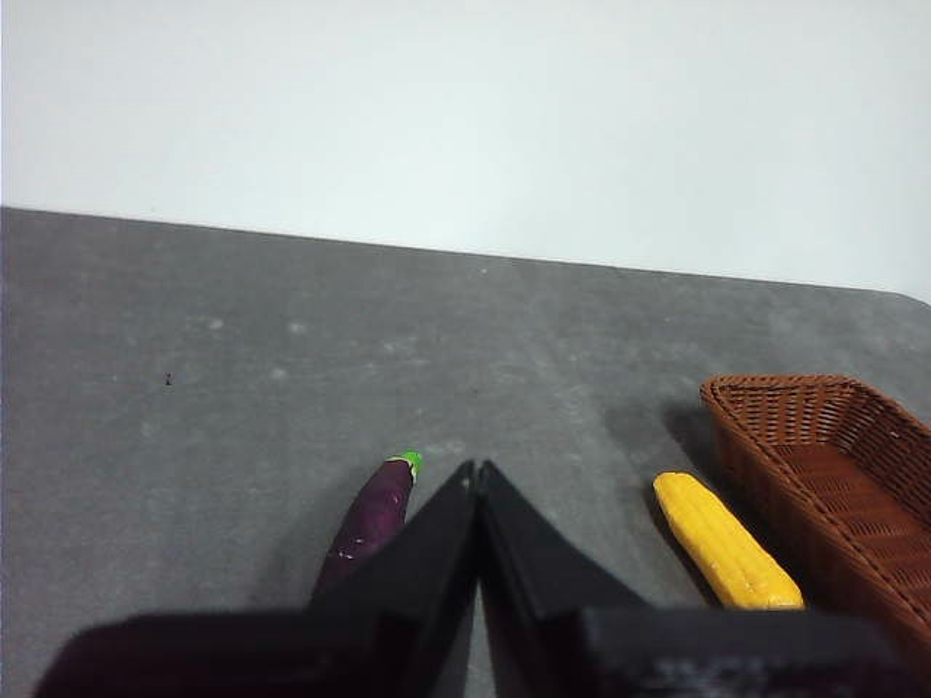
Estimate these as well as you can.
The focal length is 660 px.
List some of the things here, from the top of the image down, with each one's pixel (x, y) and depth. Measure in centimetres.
brown wicker basket: [835, 467], 55.5 cm
purple eggplant: [377, 512], 37.1 cm
yellow corn cob: [736, 566], 39.4 cm

